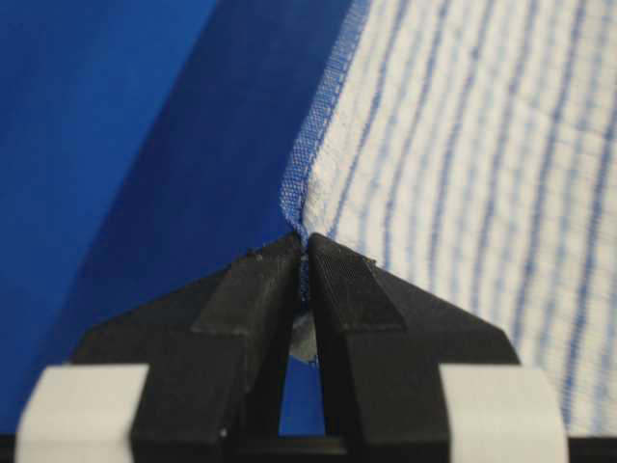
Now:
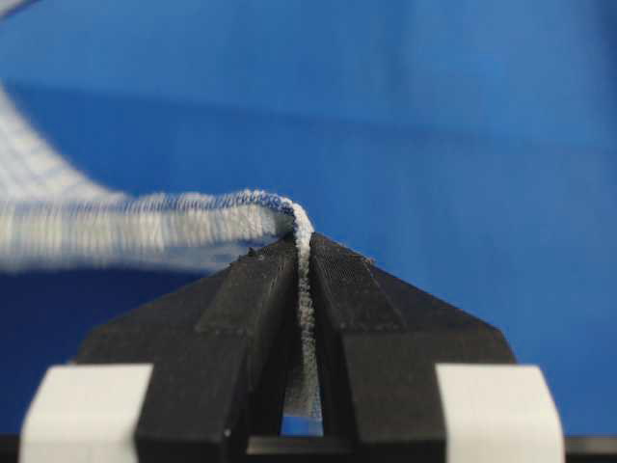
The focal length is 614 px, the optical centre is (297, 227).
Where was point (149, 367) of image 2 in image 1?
on the gripper
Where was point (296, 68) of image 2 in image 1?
out of view
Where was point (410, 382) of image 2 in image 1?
on the gripper
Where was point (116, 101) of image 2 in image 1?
out of view
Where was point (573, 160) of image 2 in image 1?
out of view
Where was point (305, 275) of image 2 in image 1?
moved
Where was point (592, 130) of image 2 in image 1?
out of view
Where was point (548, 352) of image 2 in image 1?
out of view
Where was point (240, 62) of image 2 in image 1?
out of view
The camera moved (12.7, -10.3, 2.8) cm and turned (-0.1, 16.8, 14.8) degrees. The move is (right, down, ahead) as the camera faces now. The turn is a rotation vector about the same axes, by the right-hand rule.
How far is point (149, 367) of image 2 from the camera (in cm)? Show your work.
Same point in image 1: it moves with the camera, so can't triangulate
Depth ≈ 8.7 cm
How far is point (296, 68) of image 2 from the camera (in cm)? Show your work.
Same point in image 1: out of view, so can't triangulate
Depth ≈ 36.0 cm
